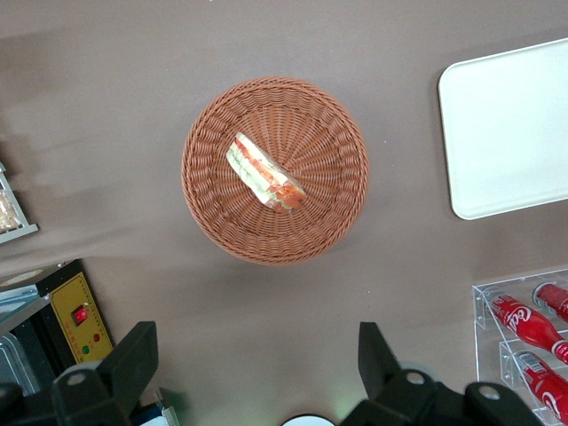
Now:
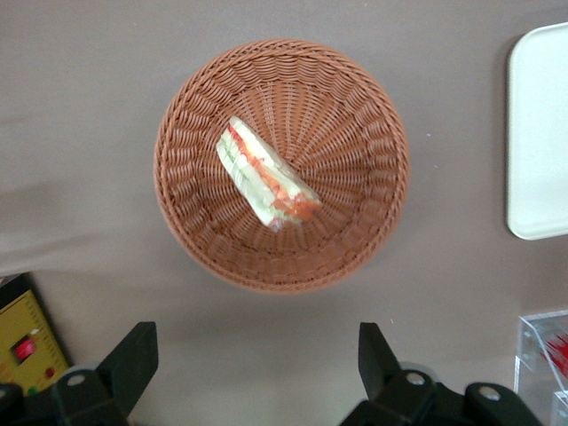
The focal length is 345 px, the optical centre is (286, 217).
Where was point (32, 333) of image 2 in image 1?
[84, 304]
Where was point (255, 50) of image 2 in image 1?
[253, 85]
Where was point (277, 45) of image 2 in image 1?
[268, 81]
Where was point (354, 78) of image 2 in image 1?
[324, 102]
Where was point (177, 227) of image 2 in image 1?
[198, 215]
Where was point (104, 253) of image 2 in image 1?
[139, 241]
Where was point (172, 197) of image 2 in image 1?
[194, 192]
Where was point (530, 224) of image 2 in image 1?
[470, 208]
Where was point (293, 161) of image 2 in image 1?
[283, 164]
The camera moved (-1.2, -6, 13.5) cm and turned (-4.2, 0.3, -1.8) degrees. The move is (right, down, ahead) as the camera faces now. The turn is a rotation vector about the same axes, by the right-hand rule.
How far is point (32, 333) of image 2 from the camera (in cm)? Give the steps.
In image 1: (84, 304)
Lens distortion: small
Corrected for the turn = (84, 304) rotated by (4.2, -0.3, 1.8) degrees = (82, 271)
Parallax in y = 271 - 333 = -62 px
Pixels from centre = 271 - 217 = 54 px
Depth = (focal length · move down - pixels from centre · move ahead) / parallax = (345 · (-6) - 54 · 13.5) / (-62) = (-2070 - 729) / (-62) = -2799 / (-62) = 45.1 cm
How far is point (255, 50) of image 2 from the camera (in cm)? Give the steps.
In image 1: (253, 85)
Lens distortion: small
Corrected for the turn = (253, 85) rotated by (4.2, -0.3, 1.8) degrees = (255, 54)
Parallax in y = 54 - 50 = 4 px, too small to triangulate
Estimated depth ≈ 35.6 cm
